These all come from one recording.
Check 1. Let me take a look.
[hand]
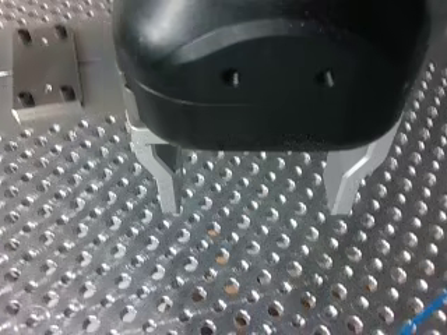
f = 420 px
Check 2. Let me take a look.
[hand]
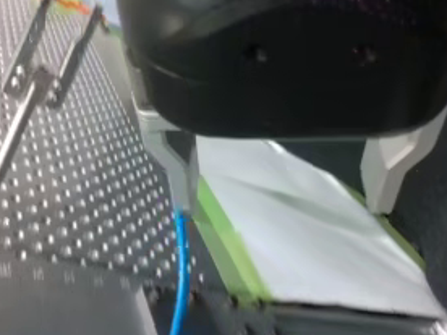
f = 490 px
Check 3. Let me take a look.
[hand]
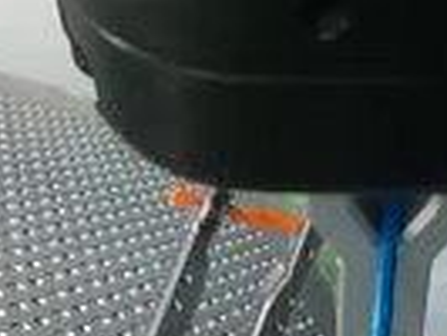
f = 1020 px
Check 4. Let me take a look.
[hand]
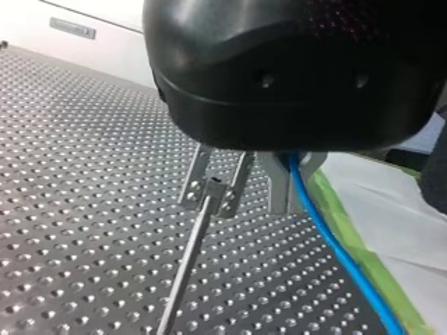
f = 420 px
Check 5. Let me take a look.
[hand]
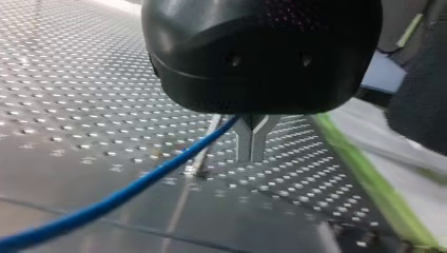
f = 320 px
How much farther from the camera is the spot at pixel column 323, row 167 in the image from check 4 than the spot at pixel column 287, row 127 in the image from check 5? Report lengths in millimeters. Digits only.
301

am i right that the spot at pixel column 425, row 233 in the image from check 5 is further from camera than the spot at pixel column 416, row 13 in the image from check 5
no

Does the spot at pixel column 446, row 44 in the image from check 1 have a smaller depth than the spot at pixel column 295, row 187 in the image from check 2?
yes

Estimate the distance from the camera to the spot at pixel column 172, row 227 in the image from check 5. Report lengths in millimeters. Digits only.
199

